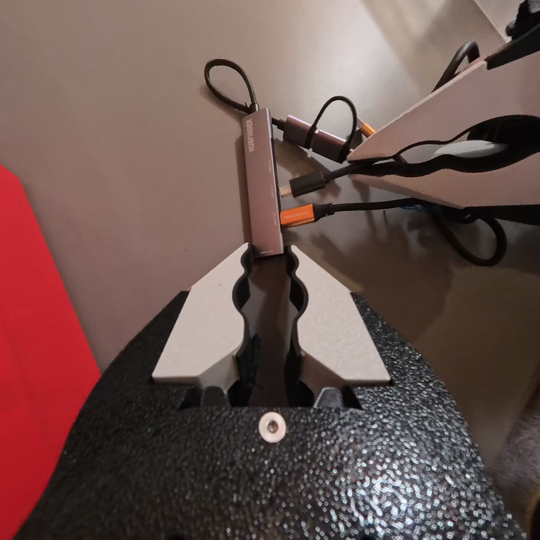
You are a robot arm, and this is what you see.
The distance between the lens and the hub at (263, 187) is 0.150m.
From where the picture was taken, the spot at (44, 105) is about 0.157m away.
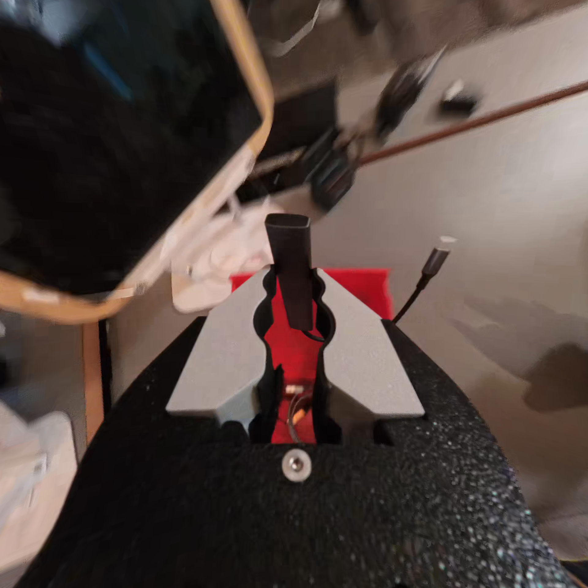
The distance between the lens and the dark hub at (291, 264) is 0.132m.
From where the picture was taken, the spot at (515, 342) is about 0.366m away.
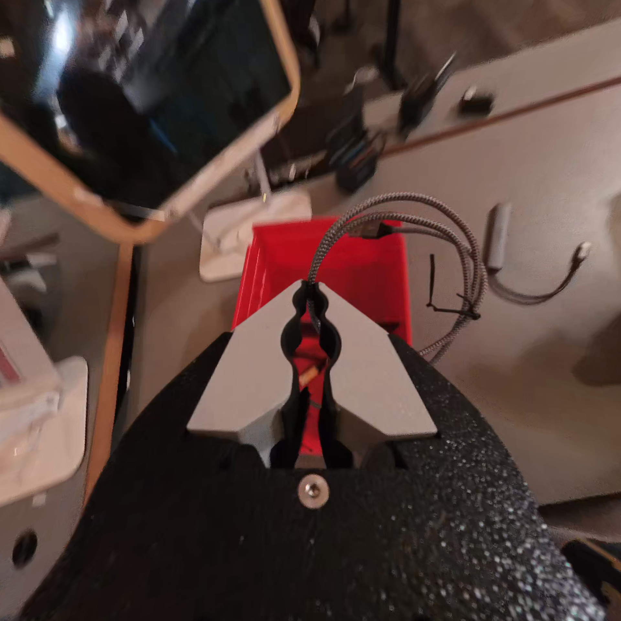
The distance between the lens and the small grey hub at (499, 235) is 0.407m.
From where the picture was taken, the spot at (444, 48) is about 1.724m away.
